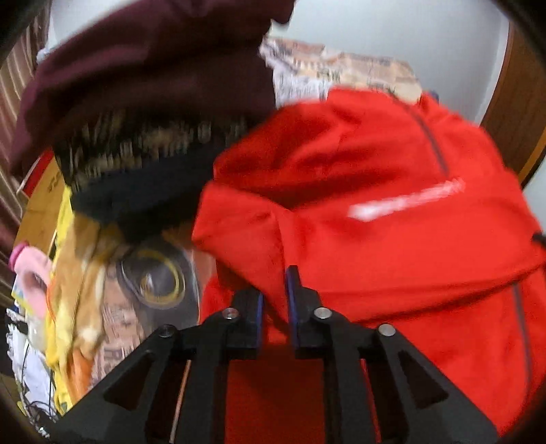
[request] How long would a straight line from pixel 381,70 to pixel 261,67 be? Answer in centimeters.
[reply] 62.2 centimeters
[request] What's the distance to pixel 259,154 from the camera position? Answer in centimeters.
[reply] 16.4 centimeters
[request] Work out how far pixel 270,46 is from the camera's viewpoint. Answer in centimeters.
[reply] 46.1 centimeters
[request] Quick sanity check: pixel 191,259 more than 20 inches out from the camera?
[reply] no
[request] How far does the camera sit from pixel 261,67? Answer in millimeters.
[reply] 141 millimeters
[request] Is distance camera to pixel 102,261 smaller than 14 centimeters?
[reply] no
